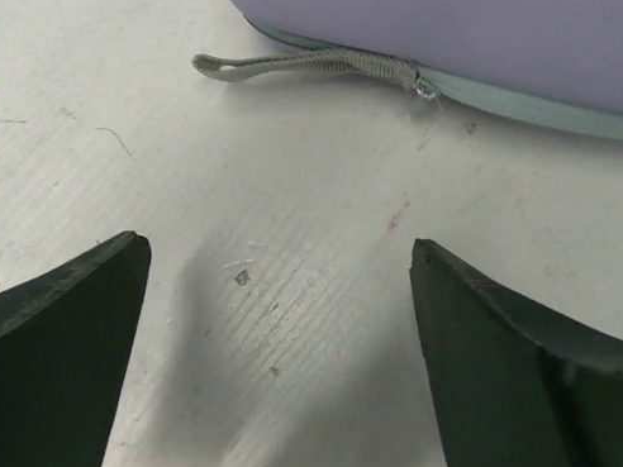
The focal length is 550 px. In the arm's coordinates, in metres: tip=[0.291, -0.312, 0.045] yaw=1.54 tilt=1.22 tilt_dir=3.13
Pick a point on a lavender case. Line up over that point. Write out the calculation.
Lavender case: at (602, 4)
Where the gripper would land: (287, 270)
Offset right in the image ~ 0.085 m
Offset up in the image ~ 0.058 m
Image right, in the arm's axes = (cos(yaw), sin(yaw)) = (cos(1.54), sin(1.54)) = (0.031, 1.000)
Image up, in the arm's axes = (-sin(yaw), cos(yaw)) = (-1.000, 0.031)
Move = offset right * image right + offset up * image up = 0.085 * (0.031, 1.000) + 0.058 * (-1.000, 0.031) = (-0.055, 0.087) m
Goal = tip + move = (0.291, -0.312) + (-0.055, 0.087) = (0.236, -0.225) m
Distance to move = sqrt((-0.055)**2 + 0.087**2) = 0.103 m
Already lined up (within 0.02 m)? 0.103 >= 0.02, so no
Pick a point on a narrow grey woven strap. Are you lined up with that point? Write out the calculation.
Narrow grey woven strap: at (333, 61)
Where the gripper would land: (287, 270)
Offset right in the image ~ 0.016 m
Offset up in the image ~ 0.070 m
Image right, in the arm's axes = (cos(yaw), sin(yaw)) = (cos(1.54), sin(1.54)) = (0.031, 1.000)
Image up, in the arm's axes = (-sin(yaw), cos(yaw)) = (-1.000, 0.031)
Move = offset right * image right + offset up * image up = 0.016 * (0.031, 1.000) + 0.070 * (-1.000, 0.031) = (-0.070, 0.018) m
Goal = tip + move = (0.291, -0.312) + (-0.070, 0.018) = (0.221, -0.294) m
Distance to move = sqrt((-0.070)**2 + 0.018**2) = 0.072 m
Lined up (within 0.02 m)? 0.072 >= 0.02, so no
